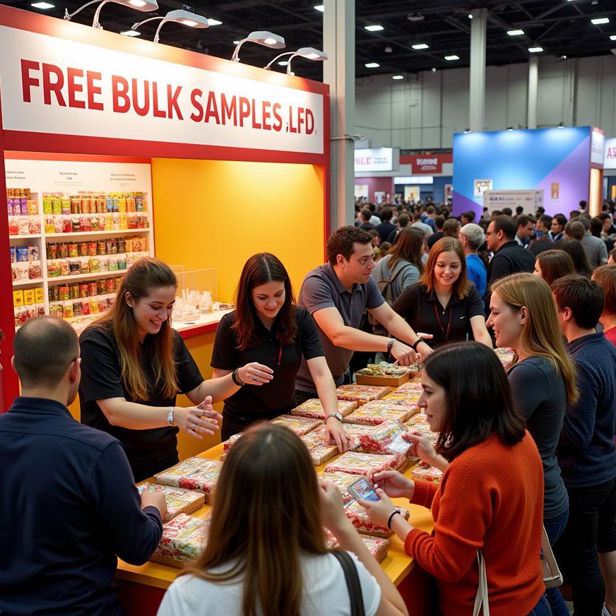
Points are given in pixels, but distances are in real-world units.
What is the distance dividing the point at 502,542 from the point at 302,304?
225 centimetres

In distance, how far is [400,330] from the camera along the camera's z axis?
4132mm

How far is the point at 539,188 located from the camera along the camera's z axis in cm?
1620

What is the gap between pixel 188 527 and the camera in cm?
223

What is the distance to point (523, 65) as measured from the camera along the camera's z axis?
2428 cm

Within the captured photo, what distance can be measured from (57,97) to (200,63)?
1451mm

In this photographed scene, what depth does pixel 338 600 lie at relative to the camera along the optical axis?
4.52 feet

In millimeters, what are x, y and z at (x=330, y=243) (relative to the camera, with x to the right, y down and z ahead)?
(126, -356, 4041)

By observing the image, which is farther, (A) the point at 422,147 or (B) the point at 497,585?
(A) the point at 422,147

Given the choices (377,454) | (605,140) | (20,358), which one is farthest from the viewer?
(605,140)

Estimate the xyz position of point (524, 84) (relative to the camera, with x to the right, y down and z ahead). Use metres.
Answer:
(7.12, -7.35, 24.31)

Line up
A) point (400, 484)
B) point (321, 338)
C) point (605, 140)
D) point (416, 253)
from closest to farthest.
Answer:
point (400, 484) < point (321, 338) < point (416, 253) < point (605, 140)

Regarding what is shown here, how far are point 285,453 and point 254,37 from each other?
503 centimetres

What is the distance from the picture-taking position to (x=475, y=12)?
51.3 feet

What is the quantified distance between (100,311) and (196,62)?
220 centimetres

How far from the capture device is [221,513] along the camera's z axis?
136 cm

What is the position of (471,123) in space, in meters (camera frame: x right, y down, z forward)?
(3.69, -4.15, 16.63)

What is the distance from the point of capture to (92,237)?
6.08 meters

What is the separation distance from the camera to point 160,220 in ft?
22.1

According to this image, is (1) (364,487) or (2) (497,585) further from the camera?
(1) (364,487)

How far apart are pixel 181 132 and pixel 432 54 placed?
61.8ft

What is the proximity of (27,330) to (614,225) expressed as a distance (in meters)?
14.1

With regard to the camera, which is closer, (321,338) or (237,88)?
(321,338)
